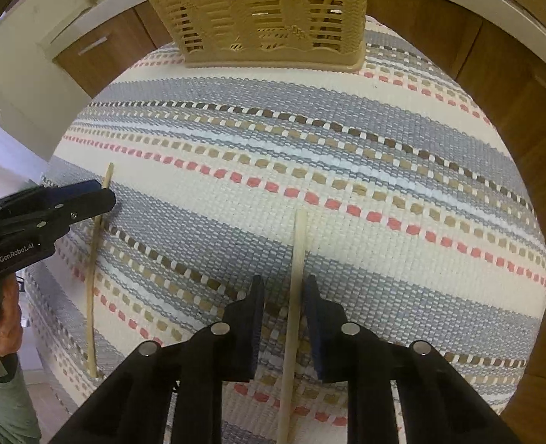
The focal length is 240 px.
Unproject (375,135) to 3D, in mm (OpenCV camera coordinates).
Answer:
(71, -61, 147)

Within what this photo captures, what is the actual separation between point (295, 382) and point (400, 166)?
0.496ft

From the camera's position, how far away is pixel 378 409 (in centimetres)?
4.2

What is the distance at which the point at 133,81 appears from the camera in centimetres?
22.9

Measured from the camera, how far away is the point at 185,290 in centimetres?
14.2

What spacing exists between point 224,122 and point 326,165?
0.088m

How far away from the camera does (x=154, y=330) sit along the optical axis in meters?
0.139

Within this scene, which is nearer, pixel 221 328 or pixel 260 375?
pixel 221 328

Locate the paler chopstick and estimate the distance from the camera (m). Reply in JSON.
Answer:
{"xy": [292, 316], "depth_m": 0.126}

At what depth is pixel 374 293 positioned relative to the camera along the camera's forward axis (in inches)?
4.79

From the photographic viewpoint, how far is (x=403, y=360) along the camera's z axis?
0.203 ft

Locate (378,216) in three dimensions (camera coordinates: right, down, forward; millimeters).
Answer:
(63, -4, 133)

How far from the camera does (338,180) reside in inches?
5.65

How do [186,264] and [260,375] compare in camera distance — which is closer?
[260,375]

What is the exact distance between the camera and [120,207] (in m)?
0.173

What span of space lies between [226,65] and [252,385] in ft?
0.870

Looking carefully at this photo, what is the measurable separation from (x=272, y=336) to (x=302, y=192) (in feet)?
0.289

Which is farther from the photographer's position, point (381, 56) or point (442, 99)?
point (381, 56)
